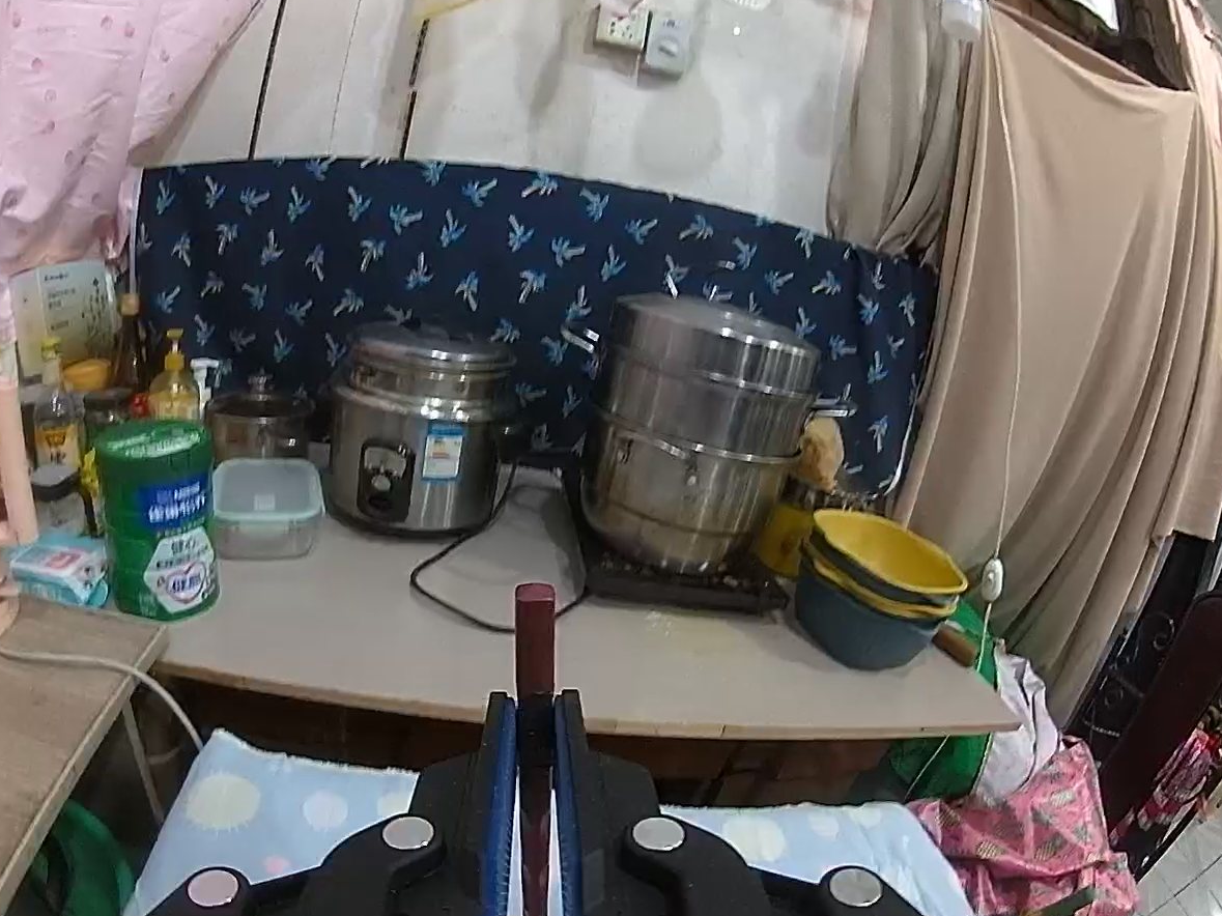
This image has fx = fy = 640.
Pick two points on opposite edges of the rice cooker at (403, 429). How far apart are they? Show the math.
Real size ~ 22.5 cm
Opposite edges: (331, 422), (501, 440)
Apparent size = sqrt((501 - 331)**2 + (440 - 422)**2) = 171 px
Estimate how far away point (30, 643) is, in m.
0.451
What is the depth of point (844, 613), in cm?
71.6
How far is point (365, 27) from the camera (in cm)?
82.3
